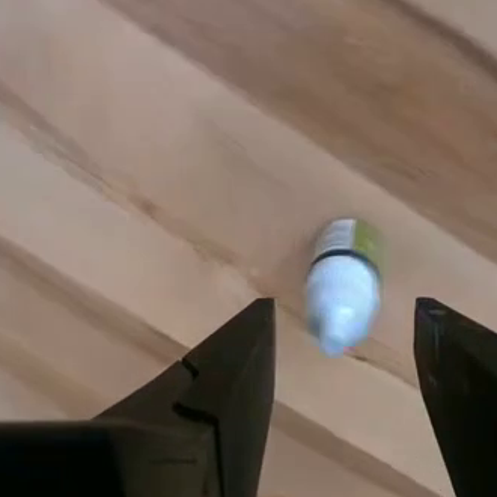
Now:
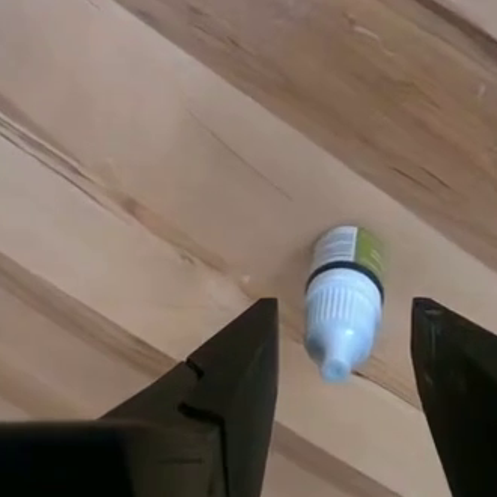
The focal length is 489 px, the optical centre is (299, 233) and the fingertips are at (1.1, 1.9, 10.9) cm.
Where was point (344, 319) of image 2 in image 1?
[342, 301]
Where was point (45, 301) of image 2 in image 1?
[72, 297]
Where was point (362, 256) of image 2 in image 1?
[358, 245]
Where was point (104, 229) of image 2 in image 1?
[124, 230]
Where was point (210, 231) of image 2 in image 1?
[220, 227]
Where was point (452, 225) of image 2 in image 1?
[444, 215]
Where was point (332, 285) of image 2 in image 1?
[330, 271]
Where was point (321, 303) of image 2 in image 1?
[321, 287]
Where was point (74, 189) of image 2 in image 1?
[97, 194]
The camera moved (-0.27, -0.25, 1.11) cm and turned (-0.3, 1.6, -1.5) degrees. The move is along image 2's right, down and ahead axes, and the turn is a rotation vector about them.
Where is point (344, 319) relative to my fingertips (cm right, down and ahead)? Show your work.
In image 1: (342, 301)
Lens distortion: small
Corrected for the turn = (342, 301) rotated by (0.3, -1.6, 1.5) degrees = (326, 299)
Disparity in y = 299 - 319 = -20 px
Pixels from centre = 299 - 233 = 66 px
Depth = (focal length * move down - pixels from centre * move ahead) / disparity = (489 * (-0.25) - 66 * 1.11) / (-20) = (-122.25 - 73.26) / (-20) = -195.51 / (-20) = 9.8 cm
Right of the camera = (x - centre x) * depth / focal length = (344 - 299) * 9.8 / 489 = 0.9 cm
Down from the camera = (y - centre y) * depth / focal length = (319 - 233) * 9.8 / 489 = 1.7 cm
From the fingertips = (right, down, depth) - fingertips = (0.9, 1.7, 9.8) - (1.1, 1.9, 10.9) = (-0.2, -0.2, -1.1) cm
Would closing now pinch that exact spot? yes
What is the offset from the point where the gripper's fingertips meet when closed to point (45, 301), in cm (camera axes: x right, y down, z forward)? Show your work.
In image 1: (72, 297)
Lens distortion: small
Corrected for the turn = (72, 297) rotated by (0.3, -1.6, 1.5) degrees = (54, 289)
Disparity in y = 289 - 301 = -12 px
Pixels from centre = 289 - 233 = 56 px
Depth = (focal length * move down - pixels from centre * move ahead) / disparity = (489 * (-0.25) - 56 * 1.11) / (-12) = (-122.25 - 62.16) / (-12) = -184.41 / (-12) = 15.4 cm
Right of the camera = (x - centre x) * depth / focal length = (45 - 299) * 15.4 / 489 = -8.0 cm
Down from the camera = (y - centre y) * depth / focal length = (301 - 233) * 15.4 / 489 = 2.1 cm
From the fingertips = (right, down, depth) - fingertips = (-8.0, 2.1, 15.4) - (1.1, 1.9, 10.9) = (-9.1, 0.2, 4.5) cm
Would closing now pinch that exact spot? no
